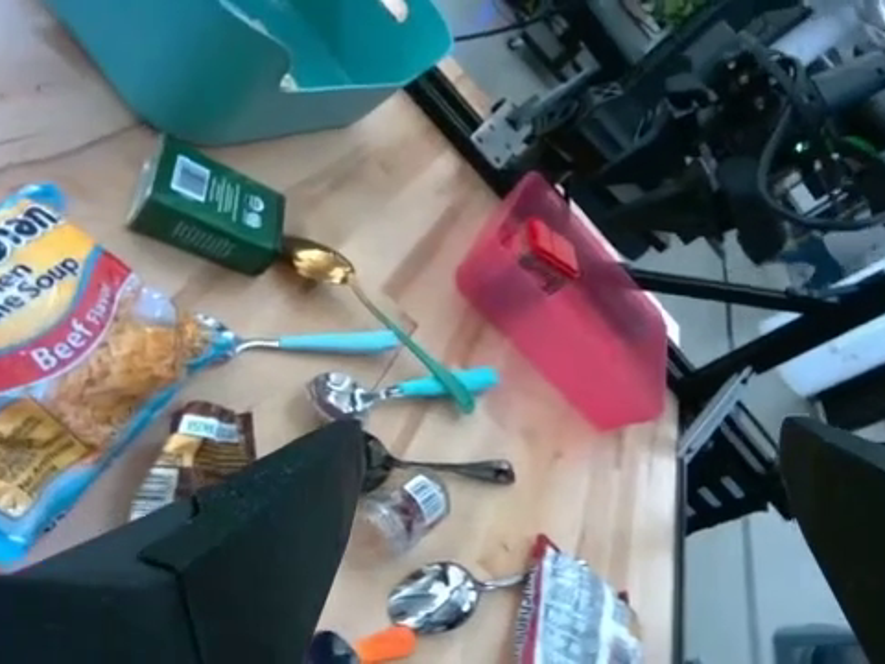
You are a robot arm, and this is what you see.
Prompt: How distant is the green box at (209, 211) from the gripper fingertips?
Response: Approx. 33.0 cm.

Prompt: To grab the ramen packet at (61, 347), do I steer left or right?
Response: Left.

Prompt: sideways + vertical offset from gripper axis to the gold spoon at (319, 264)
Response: Left by 15.4 cm; down by 4.1 cm.

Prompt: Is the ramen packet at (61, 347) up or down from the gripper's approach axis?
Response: Down.

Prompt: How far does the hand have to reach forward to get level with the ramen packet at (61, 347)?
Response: Approx. 14.0 cm.

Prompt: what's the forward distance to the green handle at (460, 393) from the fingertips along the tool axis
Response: Approx. 33.3 cm.

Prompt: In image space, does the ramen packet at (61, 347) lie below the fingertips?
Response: No.

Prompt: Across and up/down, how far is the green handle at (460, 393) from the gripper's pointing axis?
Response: Left by 5.9 cm; down by 14.8 cm.

